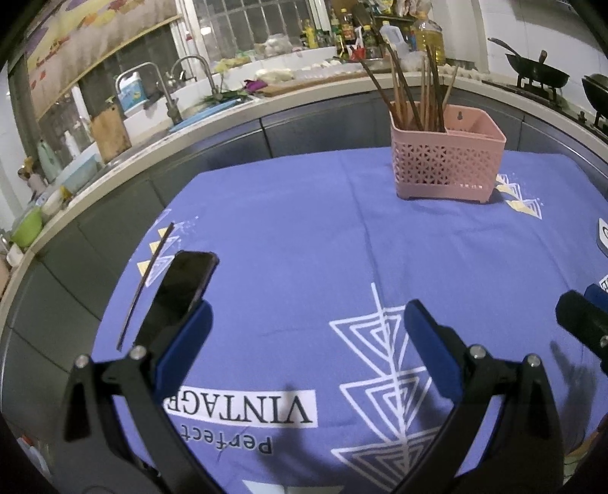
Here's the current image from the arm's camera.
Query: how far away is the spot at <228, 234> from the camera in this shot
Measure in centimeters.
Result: 33.1 cm
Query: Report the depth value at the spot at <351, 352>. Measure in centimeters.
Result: 18.9 cm
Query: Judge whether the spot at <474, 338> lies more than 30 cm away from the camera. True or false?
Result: false
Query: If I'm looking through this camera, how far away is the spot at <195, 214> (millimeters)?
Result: 393 mm
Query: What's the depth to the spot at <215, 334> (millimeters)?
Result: 223 mm
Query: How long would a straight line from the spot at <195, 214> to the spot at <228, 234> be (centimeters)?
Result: 11.6 cm
